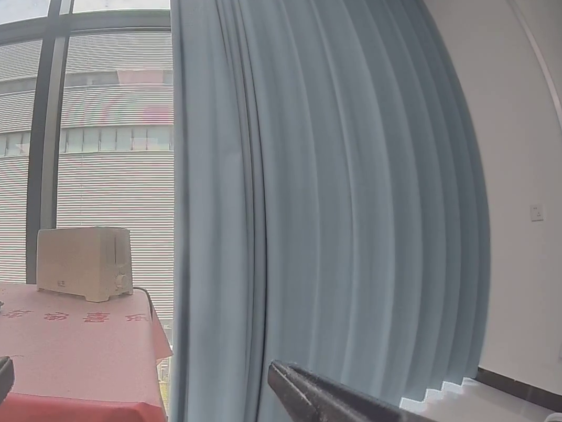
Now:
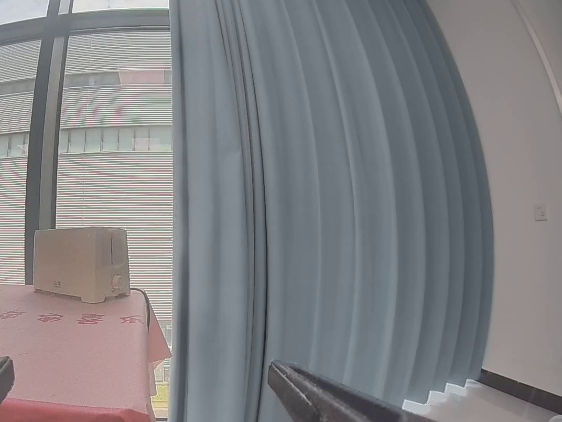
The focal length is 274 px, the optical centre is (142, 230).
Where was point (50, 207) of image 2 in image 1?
[51, 206]
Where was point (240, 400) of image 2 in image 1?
[241, 398]
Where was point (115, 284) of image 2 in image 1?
[118, 283]
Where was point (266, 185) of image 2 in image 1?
[265, 185]
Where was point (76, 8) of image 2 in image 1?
[76, 8]
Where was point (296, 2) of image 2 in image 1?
[295, 4]
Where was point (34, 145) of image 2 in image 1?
[35, 145]
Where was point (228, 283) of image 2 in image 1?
[228, 282]
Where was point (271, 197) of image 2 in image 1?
[270, 197]
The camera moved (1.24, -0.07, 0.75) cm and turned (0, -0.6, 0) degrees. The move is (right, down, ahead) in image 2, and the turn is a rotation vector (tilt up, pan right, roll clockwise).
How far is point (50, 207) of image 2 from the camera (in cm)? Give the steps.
Same point in image 1: (51, 206)
Lens distortion: small
With the camera's turn undone = (51, 206) rotated by (0, 0.6, 0) degrees = (54, 206)
Shift in x = 54 − 50 = 4 px, too small to triangulate
Depth by eye ≈ 109.7 cm
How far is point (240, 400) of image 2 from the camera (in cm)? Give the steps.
Same point in image 1: (241, 398)
Lens distortion: too large to triangulate
Depth by eye ≈ 80.5 cm
